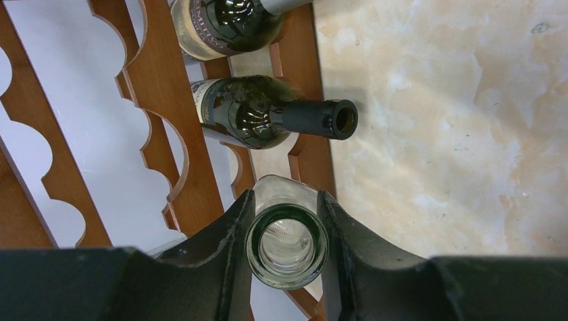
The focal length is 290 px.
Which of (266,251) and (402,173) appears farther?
(402,173)

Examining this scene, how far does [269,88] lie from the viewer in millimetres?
270

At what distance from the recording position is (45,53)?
38.0 centimetres

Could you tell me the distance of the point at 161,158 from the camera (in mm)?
403

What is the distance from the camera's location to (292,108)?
240 millimetres

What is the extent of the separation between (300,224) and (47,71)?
17.70 inches

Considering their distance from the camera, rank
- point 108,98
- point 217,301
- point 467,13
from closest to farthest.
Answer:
1. point 217,301
2. point 467,13
3. point 108,98

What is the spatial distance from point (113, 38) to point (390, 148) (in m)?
0.404

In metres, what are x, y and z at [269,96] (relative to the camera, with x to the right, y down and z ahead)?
(-0.013, -0.059, 0.265)

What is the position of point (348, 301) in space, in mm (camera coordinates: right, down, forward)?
(18, 38, 78)

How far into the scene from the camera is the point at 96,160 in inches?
18.91

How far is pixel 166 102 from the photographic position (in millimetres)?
198

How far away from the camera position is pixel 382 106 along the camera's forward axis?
21.2 centimetres

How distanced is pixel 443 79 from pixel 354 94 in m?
0.075

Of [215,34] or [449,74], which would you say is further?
[215,34]

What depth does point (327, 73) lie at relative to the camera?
0.252 metres

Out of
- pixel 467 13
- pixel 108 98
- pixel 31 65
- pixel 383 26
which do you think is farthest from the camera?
pixel 108 98

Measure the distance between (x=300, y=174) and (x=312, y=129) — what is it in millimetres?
56

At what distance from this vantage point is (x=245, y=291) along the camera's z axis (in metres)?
0.105

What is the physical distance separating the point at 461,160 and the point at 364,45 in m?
0.102

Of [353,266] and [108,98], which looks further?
[108,98]

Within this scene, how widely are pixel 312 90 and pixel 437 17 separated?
0.116 m

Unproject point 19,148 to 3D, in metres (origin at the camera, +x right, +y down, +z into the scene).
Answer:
(-0.375, -0.017, 0.416)
